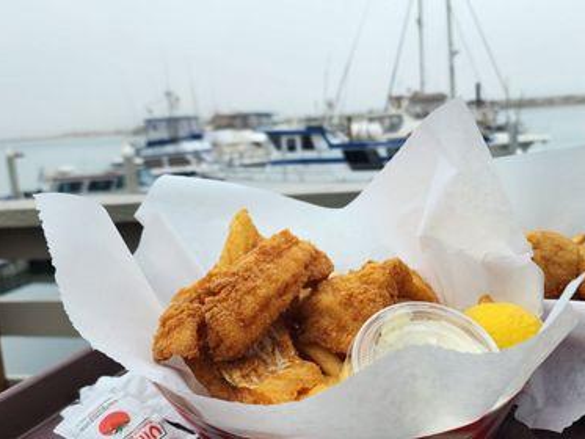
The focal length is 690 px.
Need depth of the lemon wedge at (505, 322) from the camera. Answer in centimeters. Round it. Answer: Maybe 35 cm.
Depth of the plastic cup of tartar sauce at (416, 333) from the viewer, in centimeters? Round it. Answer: The camera is 35 cm from the plastic cup of tartar sauce at (416, 333).
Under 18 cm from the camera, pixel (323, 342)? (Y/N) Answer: N
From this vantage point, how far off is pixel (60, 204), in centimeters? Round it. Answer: Somewhere near 39 cm.
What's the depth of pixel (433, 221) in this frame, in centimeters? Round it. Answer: Roughly 43 cm from the viewpoint.
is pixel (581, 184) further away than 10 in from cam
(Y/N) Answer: Y
